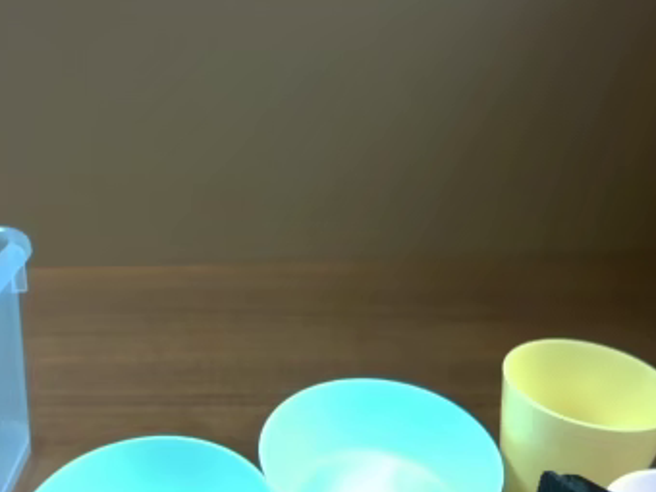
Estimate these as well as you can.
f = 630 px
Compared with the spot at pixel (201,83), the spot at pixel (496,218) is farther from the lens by 106mm.
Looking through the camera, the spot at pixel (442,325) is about 537mm away.
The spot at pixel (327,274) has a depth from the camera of 617mm.
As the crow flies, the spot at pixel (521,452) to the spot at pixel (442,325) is 220mm.
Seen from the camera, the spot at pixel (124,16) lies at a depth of 528mm.
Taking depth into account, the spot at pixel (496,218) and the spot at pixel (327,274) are 188mm apart.
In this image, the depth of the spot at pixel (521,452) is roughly 320mm.
